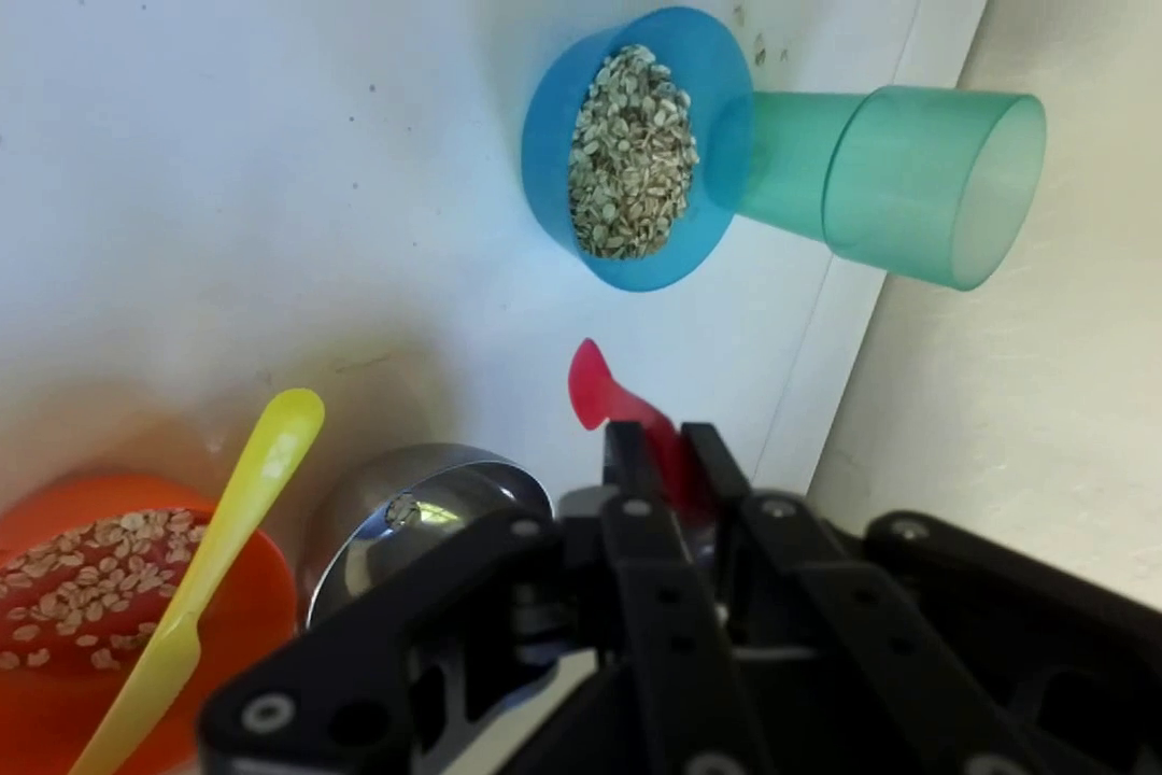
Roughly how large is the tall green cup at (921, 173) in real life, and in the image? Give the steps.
Actual size ~ 12.9 cm
Endpoints: (756, 131), (1030, 201)
Size in the image = sqrt((1030 - 756)**2 + (201 - 131)**2) = 283 px
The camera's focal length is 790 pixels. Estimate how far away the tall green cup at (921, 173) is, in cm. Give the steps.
Depth = focal length * actual size / size in the image = 790 * 12.9 / 283 = 36.0 cm
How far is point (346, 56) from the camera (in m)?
0.288
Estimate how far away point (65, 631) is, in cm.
29.3
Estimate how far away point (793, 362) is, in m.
0.580
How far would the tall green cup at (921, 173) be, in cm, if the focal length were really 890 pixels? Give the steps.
Depth = focal length * actual size / size in the image = 890 * 12.9 / 283 = 40.6 cm
